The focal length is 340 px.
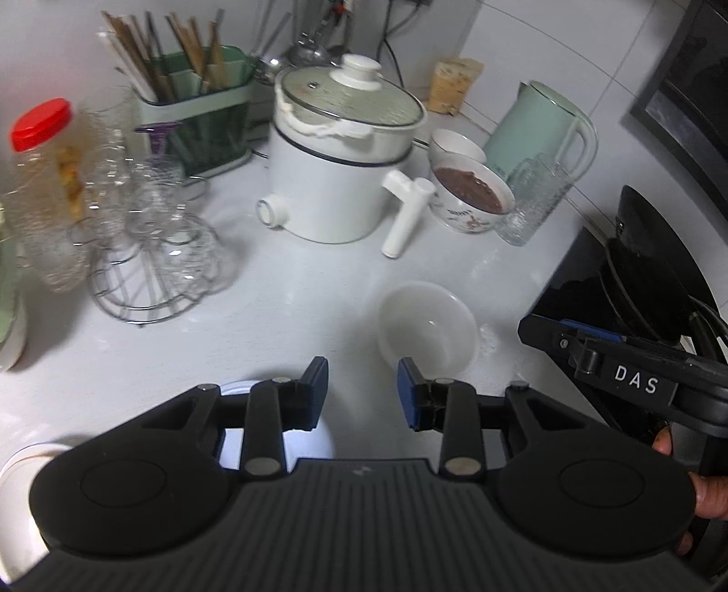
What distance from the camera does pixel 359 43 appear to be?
0.559m

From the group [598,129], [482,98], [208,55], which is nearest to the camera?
[208,55]

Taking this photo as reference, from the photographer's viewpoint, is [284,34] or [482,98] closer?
[284,34]

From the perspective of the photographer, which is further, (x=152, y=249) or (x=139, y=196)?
(x=152, y=249)

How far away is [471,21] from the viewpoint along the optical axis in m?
0.689

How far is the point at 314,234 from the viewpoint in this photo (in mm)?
420

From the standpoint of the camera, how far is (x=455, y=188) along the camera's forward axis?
1.702 ft

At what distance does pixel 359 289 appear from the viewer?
1.344 ft

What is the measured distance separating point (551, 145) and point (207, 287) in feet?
2.024

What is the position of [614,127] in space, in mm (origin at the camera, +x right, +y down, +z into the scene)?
(606, -383, 593)

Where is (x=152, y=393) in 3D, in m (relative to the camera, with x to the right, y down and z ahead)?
(-0.201, 0.102, 0.267)

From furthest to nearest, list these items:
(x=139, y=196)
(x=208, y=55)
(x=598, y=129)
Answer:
(x=598, y=129) > (x=208, y=55) > (x=139, y=196)

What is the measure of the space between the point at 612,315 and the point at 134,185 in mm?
721

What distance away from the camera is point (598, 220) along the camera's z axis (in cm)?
73.4

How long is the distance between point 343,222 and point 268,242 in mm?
97

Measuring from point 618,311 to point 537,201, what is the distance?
24.0cm

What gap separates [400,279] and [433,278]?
0.166 feet

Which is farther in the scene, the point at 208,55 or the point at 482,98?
the point at 482,98

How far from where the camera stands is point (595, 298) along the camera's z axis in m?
0.518

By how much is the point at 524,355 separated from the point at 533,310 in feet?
0.252

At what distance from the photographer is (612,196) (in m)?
0.682

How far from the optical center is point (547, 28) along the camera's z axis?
0.574m

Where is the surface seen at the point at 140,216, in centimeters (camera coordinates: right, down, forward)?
(-18.5, -5.7, 23.4)
